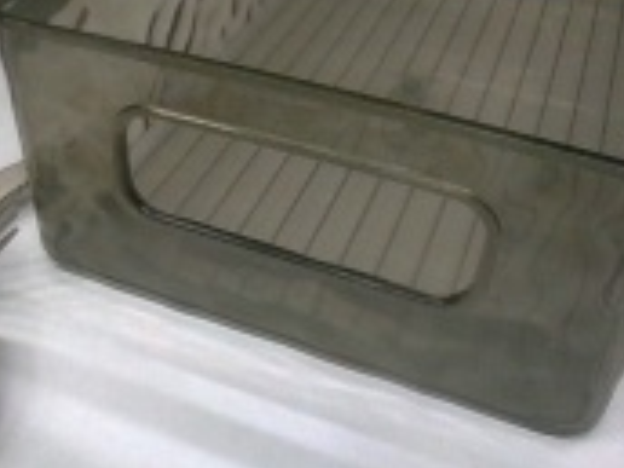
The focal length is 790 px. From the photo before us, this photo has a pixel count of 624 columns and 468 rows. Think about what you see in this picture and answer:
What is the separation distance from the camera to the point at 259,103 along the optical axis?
0.508 feet

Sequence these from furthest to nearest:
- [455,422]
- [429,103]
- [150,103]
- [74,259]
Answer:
[429,103] → [74,259] → [455,422] → [150,103]

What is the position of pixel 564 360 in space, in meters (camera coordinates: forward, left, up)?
(0.171, -0.052, -0.026)

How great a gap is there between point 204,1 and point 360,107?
0.150m

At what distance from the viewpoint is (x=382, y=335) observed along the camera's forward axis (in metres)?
0.186

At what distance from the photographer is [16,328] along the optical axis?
0.660 feet

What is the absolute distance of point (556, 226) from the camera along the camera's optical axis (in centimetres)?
15.0

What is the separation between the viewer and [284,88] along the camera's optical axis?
0.493ft

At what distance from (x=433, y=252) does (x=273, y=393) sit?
6.5 cm

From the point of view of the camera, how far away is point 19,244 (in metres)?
0.223

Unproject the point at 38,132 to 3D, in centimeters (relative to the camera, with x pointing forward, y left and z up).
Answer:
(18.4, 6.6, 2.5)

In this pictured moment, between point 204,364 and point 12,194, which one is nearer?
point 204,364

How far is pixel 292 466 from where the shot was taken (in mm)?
177

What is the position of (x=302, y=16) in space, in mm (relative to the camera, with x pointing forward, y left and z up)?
(333, 5, 92)

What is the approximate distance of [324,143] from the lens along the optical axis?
0.514ft

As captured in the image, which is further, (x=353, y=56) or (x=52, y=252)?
(x=353, y=56)

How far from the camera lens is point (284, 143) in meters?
0.159

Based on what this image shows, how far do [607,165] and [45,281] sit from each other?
0.483ft

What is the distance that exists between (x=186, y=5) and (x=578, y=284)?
166 mm

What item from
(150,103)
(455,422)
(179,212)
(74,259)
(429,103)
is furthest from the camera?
(429,103)

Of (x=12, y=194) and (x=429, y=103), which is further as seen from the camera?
(x=429, y=103)

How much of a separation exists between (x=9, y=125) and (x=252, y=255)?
0.433 ft

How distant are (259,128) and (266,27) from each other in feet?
0.584
